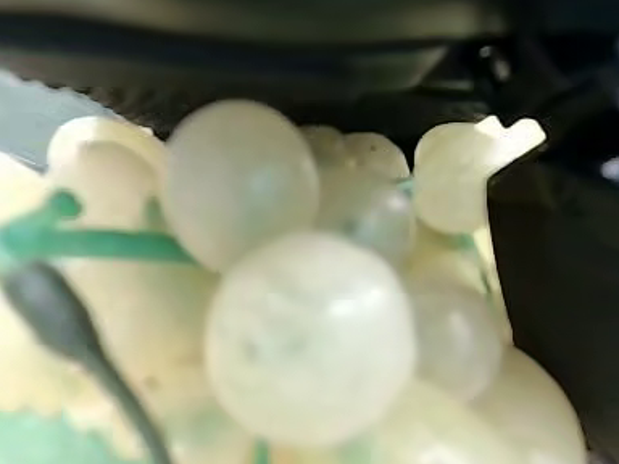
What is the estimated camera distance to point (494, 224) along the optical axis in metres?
0.074

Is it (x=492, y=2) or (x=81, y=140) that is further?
(x=81, y=140)

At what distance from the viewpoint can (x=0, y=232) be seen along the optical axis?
0.226ft

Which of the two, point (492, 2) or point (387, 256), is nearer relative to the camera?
point (492, 2)

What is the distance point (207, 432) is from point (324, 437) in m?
0.020

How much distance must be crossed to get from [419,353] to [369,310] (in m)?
0.012

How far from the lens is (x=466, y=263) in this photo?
8.1cm

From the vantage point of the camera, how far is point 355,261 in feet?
0.212

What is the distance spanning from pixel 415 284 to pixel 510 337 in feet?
0.055

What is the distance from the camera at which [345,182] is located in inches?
3.14

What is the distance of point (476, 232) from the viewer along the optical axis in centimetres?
8.2

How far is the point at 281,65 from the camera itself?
0.063 m

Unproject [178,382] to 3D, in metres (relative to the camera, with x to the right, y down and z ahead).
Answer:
(-0.020, 0.023, 0.072)

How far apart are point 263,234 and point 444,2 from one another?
33 mm

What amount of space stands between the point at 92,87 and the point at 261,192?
0.027m

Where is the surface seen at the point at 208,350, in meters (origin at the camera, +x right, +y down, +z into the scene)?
(-0.014, 0.017, 0.069)

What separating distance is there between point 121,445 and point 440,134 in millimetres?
73

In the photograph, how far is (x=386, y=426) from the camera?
0.212ft

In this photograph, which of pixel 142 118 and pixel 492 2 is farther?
pixel 142 118

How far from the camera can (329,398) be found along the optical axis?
6.2 centimetres

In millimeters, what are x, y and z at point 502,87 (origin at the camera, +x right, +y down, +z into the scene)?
(25, -18, 67)
